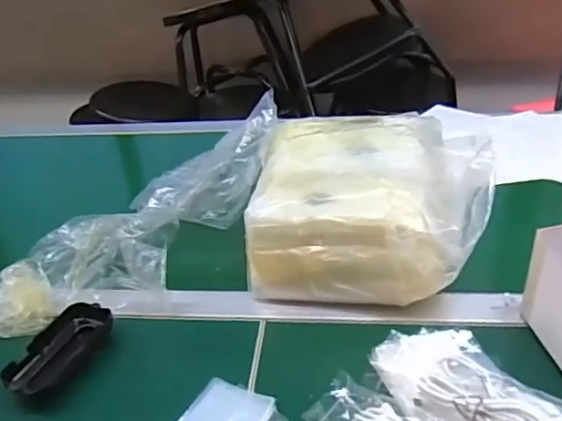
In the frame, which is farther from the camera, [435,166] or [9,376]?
[435,166]

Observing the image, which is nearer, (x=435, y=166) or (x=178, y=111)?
(x=435, y=166)

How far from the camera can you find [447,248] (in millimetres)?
516

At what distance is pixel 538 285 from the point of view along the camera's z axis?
1.674 ft

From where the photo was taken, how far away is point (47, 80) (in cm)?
230.6

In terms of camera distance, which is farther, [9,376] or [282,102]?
[282,102]

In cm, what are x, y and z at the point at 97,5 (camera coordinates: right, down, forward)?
(-74.0, -82.5, 230.2)

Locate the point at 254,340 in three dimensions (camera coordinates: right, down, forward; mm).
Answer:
(-26, 125, 552)

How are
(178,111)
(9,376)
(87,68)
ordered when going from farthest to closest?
(87,68)
(178,111)
(9,376)

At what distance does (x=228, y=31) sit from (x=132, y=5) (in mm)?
836

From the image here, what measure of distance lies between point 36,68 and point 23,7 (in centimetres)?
23.0

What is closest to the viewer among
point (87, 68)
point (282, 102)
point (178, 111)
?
point (282, 102)

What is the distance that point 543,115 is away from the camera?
91.7 cm

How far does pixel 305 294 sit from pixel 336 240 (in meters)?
0.07

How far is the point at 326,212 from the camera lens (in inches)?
21.26

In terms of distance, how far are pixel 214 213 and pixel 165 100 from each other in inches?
42.33

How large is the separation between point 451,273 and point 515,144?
38.1 cm

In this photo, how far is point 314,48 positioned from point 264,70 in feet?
0.74

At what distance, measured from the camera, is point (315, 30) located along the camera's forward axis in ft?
5.35

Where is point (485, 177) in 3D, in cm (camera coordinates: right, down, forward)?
(18.8, -3.1, 53.3)

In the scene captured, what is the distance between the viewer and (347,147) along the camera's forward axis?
605 mm

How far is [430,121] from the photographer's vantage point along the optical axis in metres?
0.67

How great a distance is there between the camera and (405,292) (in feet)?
1.78
